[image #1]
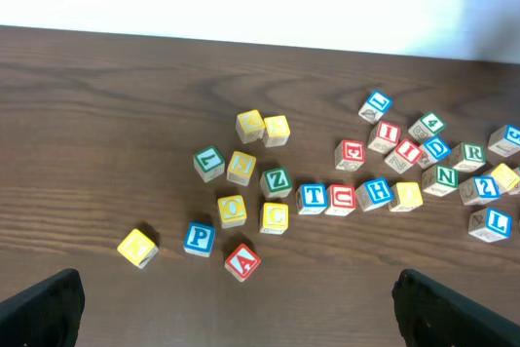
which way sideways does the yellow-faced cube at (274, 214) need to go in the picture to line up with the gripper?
Left.

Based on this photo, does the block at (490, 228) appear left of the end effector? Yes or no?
No.

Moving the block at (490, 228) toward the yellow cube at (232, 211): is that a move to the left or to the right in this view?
Left.

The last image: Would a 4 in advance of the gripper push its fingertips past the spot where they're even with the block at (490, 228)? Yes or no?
No.

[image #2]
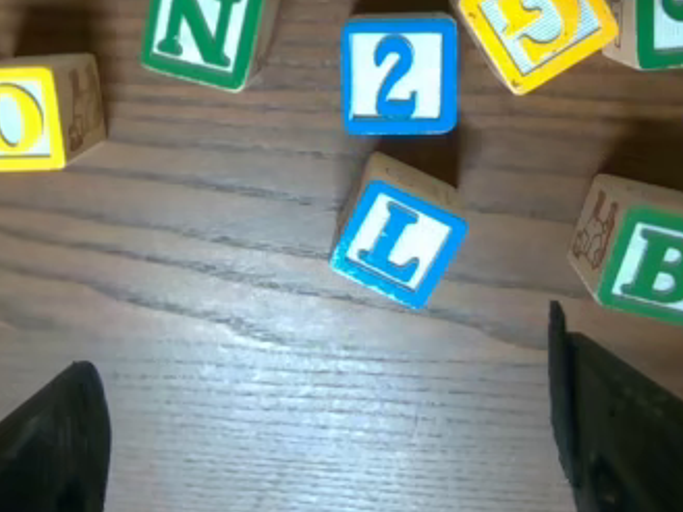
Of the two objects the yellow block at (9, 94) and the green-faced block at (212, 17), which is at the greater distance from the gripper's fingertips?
The yellow block.

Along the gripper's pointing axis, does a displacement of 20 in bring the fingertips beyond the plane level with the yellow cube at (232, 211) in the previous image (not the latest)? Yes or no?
Yes.

